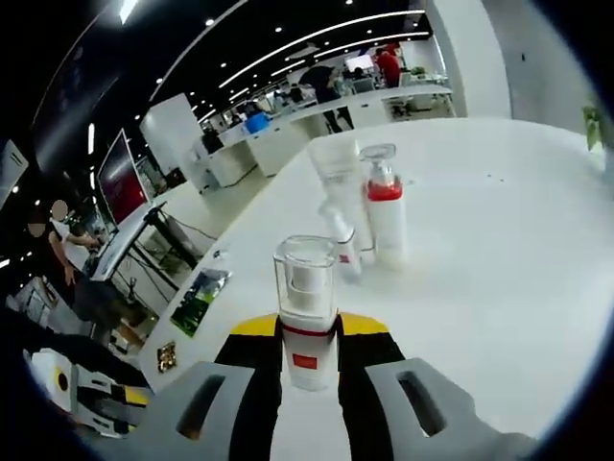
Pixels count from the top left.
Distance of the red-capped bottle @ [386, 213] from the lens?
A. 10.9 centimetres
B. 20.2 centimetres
B. 20.2 centimetres
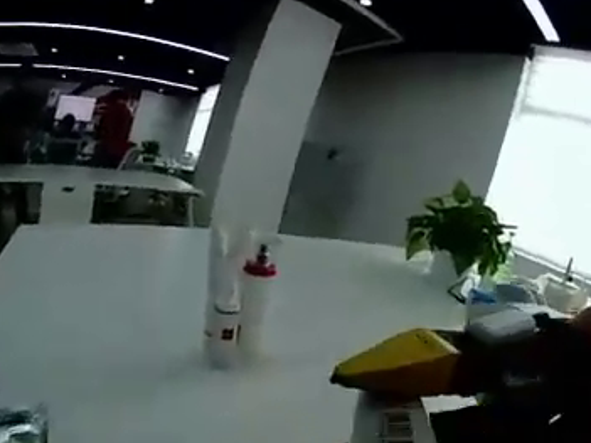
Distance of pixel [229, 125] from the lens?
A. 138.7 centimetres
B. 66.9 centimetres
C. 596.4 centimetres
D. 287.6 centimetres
D. 287.6 centimetres
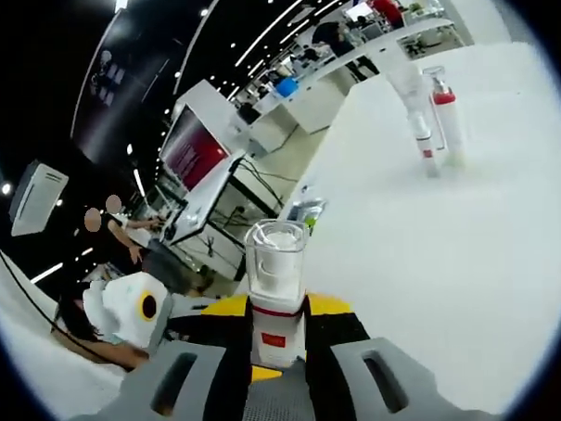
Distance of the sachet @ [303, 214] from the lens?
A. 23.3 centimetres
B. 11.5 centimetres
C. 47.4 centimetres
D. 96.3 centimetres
C. 47.4 centimetres
